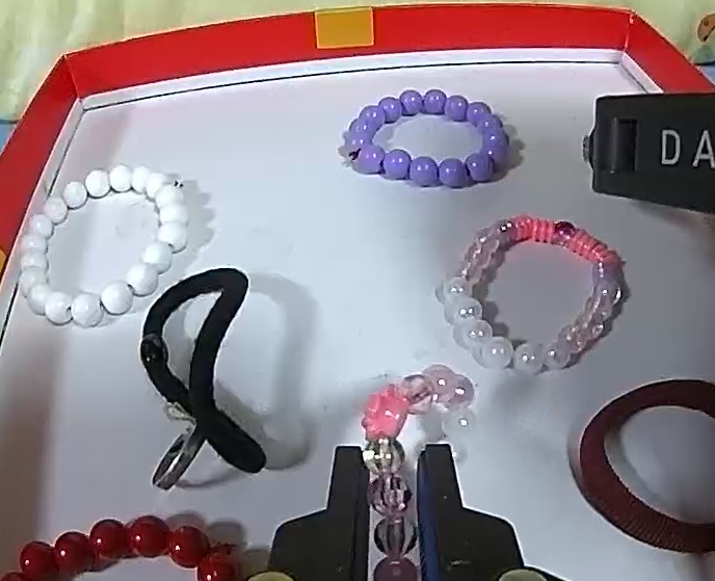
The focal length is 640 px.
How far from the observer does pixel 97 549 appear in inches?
4.94

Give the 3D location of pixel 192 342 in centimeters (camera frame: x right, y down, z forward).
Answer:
(-4.5, 1.4, 17.1)

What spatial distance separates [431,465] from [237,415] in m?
0.061

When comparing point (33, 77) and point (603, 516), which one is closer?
point (603, 516)

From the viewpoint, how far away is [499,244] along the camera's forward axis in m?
0.186

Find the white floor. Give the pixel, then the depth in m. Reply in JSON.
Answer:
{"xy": [317, 281], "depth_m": 0.184}

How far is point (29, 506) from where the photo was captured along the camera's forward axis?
138 mm

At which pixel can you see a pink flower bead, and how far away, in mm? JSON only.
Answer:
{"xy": [386, 414], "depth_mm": 148}

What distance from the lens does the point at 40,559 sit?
121mm

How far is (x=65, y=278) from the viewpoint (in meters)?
0.192

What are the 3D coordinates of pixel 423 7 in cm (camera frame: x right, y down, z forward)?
(2.8, -12.3, 25.8)

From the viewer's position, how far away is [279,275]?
18.6 centimetres

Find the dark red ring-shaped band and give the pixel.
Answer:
[677, 466]

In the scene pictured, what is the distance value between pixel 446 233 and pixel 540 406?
6.5 cm

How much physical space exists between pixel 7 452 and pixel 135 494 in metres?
0.042

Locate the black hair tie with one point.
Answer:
(203, 357)

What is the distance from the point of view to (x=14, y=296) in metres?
0.186

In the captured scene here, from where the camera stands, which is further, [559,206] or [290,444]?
[559,206]

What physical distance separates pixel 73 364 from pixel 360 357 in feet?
0.268

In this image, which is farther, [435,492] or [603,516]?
[603,516]

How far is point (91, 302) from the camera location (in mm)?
175
